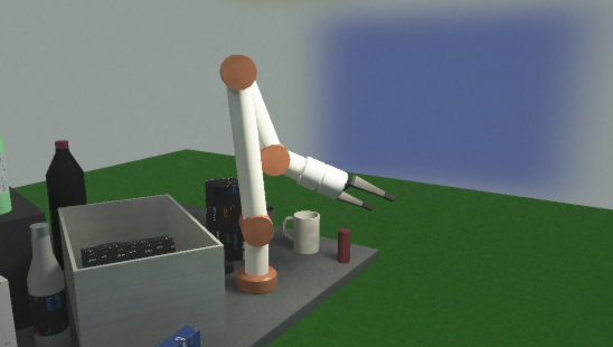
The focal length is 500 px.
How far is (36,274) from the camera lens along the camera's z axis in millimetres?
789

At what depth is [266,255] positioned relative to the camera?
1.091 metres

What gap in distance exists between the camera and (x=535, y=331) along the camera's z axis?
8.694ft

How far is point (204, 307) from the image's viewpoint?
901 millimetres

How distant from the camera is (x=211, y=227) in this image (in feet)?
4.002

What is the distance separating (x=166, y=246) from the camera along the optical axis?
972mm

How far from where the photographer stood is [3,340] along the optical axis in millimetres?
718

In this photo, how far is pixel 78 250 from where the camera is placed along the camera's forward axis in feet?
3.678
